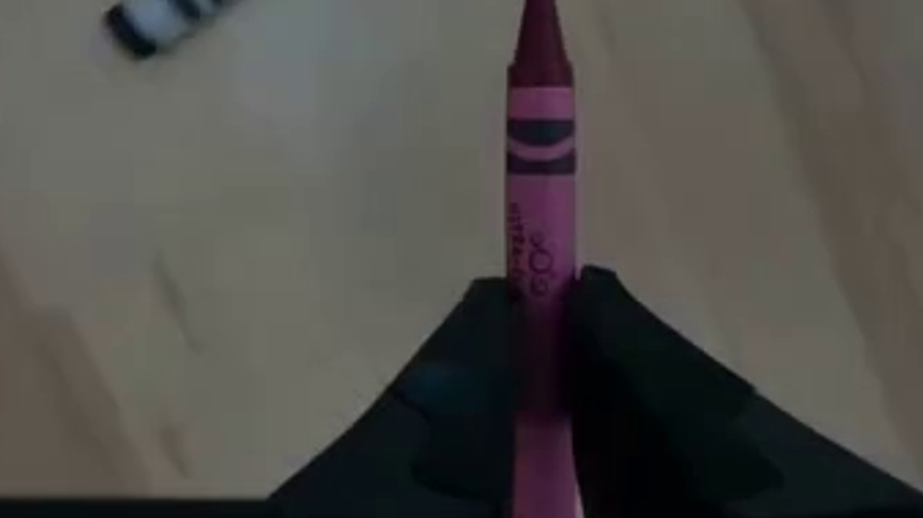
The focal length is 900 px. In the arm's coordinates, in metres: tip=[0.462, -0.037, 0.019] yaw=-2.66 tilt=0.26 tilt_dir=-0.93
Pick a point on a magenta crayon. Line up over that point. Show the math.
Magenta crayon: at (540, 78)
Where the gripper would land: (531, 277)
Error right in the image ≈ -0.001 m
Error up in the image ≈ 0.029 m
Image right, in the arm's axes = (cos(yaw), sin(yaw)) = (cos(-2.66), sin(-2.66)) = (-0.886, -0.463)
Image up, in the arm's axes = (-sin(yaw), cos(yaw)) = (0.463, -0.886)
Move = error right · image right + error up · image up = -0.001 · (-0.886, -0.463) + 0.029 · (0.463, -0.886) = (0.014, -0.025) m
Target = tip + move = (0.462, -0.037) + (0.014, -0.025) = (0.476, -0.062) m
Length of the move = √(0.014² + (-0.025)²) = 0.029 m
Lined up before the move (within 0.02 m)? 0.029 ≥ 0.02, so no
